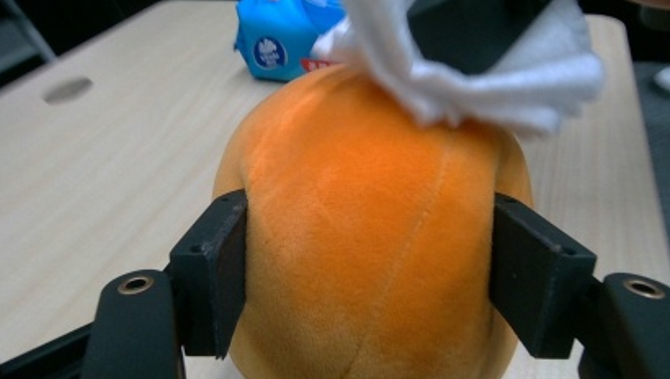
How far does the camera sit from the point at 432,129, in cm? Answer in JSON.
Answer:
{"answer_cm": 8.0}
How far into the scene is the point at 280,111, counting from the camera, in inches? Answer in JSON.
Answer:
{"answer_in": 3.6}
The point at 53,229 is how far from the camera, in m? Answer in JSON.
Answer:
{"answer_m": 0.236}
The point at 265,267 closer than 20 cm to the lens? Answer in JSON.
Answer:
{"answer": true}
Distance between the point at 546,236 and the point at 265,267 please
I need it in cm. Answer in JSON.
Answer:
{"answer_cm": 5.9}
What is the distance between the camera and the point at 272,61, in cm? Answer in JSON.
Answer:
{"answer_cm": 30.8}
